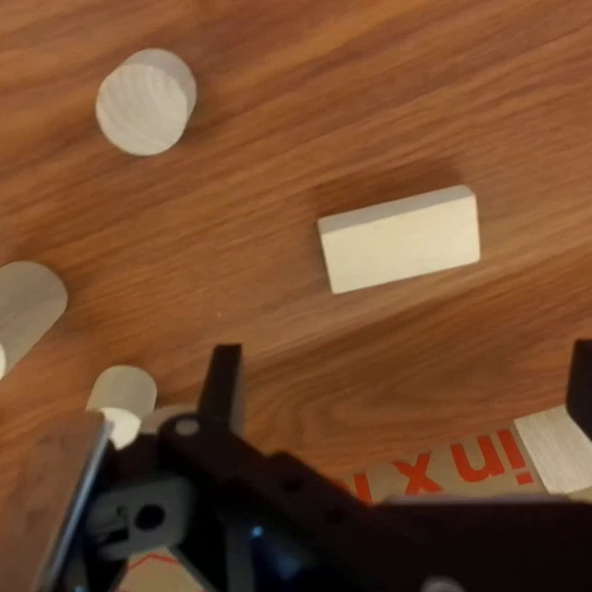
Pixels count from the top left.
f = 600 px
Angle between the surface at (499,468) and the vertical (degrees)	19
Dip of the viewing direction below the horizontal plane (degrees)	60
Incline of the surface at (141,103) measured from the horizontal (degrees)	1
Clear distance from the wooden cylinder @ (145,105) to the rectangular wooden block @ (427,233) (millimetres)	64
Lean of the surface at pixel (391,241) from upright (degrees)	90
